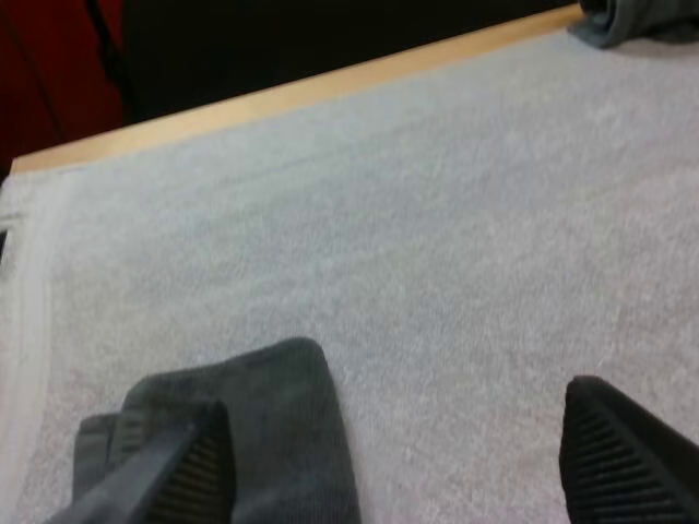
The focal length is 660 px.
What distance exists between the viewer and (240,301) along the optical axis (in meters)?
0.459

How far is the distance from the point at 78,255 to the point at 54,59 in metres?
0.610

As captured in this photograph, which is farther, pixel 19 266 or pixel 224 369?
pixel 19 266

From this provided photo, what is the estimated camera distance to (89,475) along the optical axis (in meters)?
0.359

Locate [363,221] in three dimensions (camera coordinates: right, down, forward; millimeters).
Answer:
(-4, -40, 502)

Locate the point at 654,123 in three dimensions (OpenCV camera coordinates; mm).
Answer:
(229, -119, 536)

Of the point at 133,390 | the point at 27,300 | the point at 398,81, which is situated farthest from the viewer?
the point at 398,81

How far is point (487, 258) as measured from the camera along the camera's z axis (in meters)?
0.454

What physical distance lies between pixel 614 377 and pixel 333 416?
0.157m

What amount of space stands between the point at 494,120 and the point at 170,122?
12.31 inches

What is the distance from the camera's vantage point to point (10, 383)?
432 mm

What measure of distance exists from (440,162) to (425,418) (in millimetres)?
243

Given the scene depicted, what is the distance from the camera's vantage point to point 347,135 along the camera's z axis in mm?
589

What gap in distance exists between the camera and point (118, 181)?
0.589 meters

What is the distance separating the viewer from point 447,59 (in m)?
0.662

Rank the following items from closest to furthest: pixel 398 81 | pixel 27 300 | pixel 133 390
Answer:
pixel 133 390 < pixel 27 300 < pixel 398 81

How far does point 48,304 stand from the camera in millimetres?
483

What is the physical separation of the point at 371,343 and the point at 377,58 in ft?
1.396

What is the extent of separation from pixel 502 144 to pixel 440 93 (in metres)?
0.104

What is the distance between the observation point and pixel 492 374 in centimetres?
38.6

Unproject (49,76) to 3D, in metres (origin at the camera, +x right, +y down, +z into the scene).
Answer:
(-0.479, -0.296, 1.009)

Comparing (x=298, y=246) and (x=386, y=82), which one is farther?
(x=386, y=82)

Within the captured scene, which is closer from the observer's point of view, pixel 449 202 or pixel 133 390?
pixel 133 390
